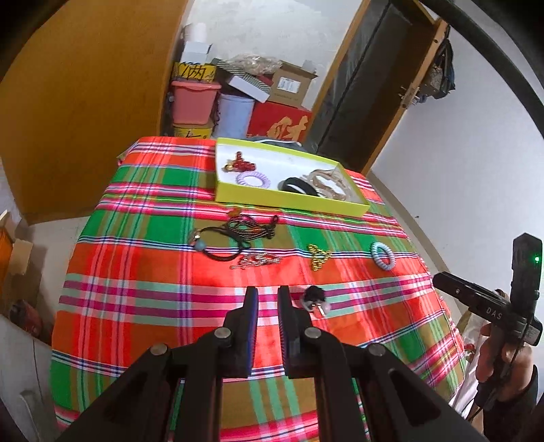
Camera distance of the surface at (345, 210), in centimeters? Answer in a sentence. From where the picture was taken, the surface at (345, 210) is about 35 cm away.
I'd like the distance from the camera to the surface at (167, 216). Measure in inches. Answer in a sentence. Measured from the camera, the surface at (167, 216) is 9 in away.
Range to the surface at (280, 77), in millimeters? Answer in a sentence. From the lens, the surface at (280, 77) is about 882 mm away.
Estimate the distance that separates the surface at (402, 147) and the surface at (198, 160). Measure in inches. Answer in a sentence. The segment joining the surface at (402, 147) and the surface at (198, 160) has a length of 79 in.
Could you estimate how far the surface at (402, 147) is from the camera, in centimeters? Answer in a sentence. From the lens, the surface at (402, 147) is about 159 cm away.
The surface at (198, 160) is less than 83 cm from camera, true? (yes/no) yes
